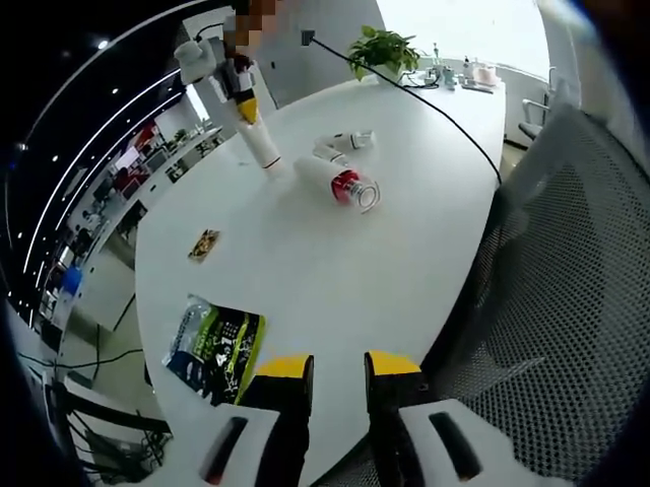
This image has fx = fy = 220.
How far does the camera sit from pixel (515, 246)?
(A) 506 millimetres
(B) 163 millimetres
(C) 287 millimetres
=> (B) 163 millimetres
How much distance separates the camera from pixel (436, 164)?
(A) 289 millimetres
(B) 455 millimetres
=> (A) 289 millimetres
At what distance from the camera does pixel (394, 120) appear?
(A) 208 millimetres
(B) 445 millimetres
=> (B) 445 millimetres
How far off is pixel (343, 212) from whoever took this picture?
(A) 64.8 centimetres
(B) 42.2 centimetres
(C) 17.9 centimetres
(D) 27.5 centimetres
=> (D) 27.5 centimetres
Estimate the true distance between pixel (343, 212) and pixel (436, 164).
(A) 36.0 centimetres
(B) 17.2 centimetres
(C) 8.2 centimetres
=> (B) 17.2 centimetres
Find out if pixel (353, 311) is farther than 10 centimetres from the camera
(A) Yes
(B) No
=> (A) Yes
